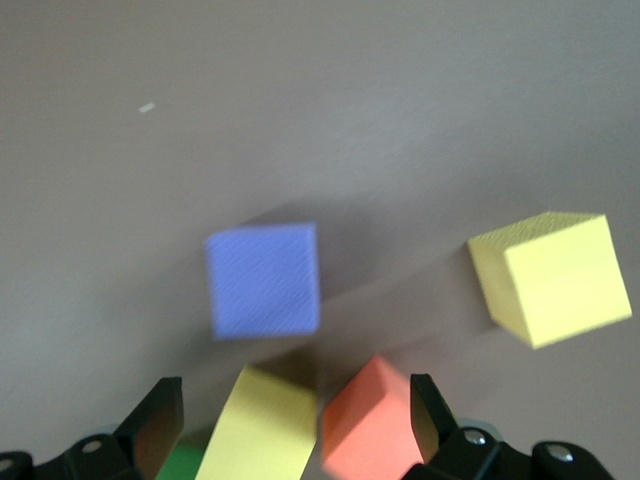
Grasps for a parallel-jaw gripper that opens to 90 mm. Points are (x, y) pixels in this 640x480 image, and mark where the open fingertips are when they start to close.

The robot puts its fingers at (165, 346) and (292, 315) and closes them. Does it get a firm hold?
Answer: No

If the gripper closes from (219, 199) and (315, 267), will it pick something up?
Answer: No

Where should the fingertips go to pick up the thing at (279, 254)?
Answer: [[209, 276], [333, 272]]

